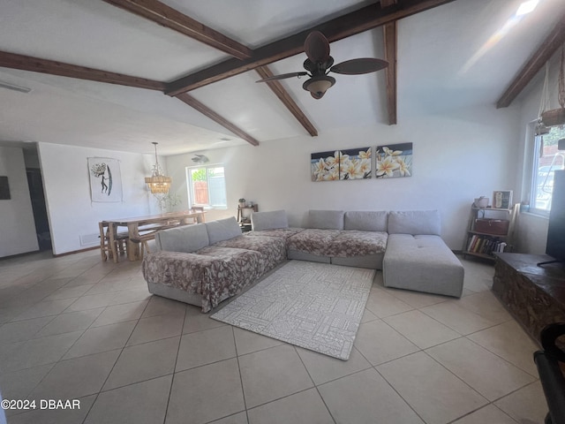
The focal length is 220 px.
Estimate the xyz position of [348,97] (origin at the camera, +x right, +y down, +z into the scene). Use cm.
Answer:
(103, -179, 346)

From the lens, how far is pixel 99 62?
96.0 inches

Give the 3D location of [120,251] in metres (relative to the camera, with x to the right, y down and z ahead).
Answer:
(-3.41, 0.83, 4.64)

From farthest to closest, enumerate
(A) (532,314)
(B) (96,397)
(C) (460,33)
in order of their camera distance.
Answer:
(C) (460,33), (A) (532,314), (B) (96,397)

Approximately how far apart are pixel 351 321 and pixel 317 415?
36.5 inches

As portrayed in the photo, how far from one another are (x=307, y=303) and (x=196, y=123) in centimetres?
358

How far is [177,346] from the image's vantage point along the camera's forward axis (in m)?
1.85

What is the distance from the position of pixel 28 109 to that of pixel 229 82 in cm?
281

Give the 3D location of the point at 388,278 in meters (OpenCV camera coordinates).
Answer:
(1.30, 0.81, 2.69)

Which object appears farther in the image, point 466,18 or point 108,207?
point 108,207

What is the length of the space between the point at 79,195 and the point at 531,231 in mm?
8212

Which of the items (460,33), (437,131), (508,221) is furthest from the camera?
(437,131)

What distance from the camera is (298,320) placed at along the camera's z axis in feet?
6.95

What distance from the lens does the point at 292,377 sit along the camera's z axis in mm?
1518

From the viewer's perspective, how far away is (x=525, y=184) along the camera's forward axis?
10.3 feet

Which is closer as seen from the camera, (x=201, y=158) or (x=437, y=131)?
(x=437, y=131)

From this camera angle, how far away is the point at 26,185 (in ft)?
16.4

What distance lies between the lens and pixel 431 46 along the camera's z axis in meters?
2.39

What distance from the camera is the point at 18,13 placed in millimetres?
1748

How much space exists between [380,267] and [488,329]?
1.41 metres

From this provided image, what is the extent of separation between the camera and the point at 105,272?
367 centimetres

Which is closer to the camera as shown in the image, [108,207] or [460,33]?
[460,33]

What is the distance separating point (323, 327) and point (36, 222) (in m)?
7.45
